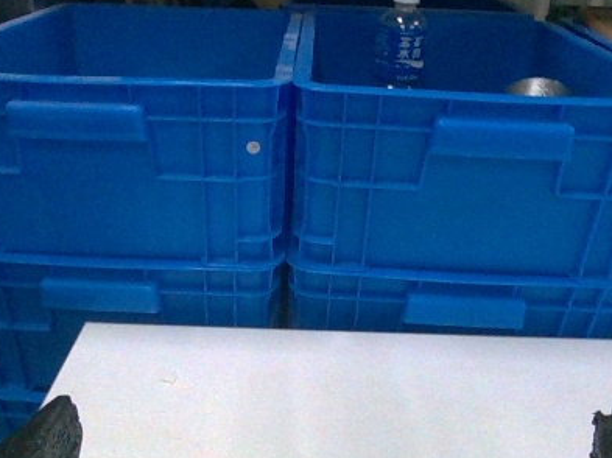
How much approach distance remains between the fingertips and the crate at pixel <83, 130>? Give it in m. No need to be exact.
0.39 meters.
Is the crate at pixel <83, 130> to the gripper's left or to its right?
Left.
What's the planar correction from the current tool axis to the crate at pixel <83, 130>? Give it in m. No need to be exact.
0.16 meters left; 0.08 meters down.
